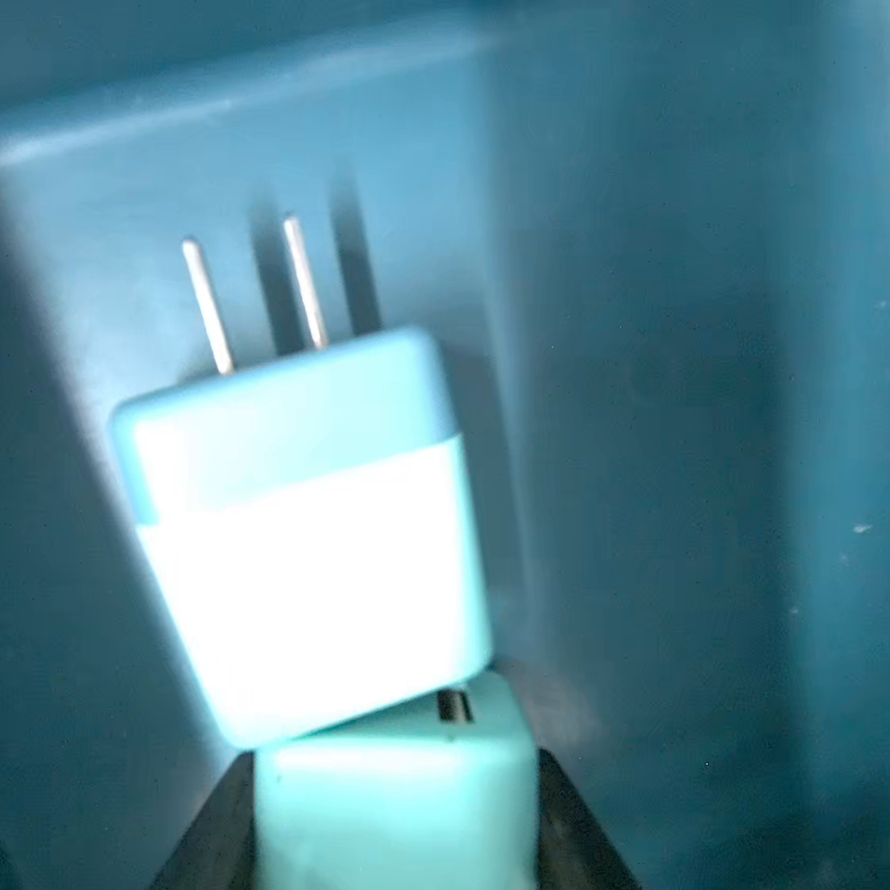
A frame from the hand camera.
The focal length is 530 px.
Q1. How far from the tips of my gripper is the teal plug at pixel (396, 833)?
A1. Around 1 in, I'd say.

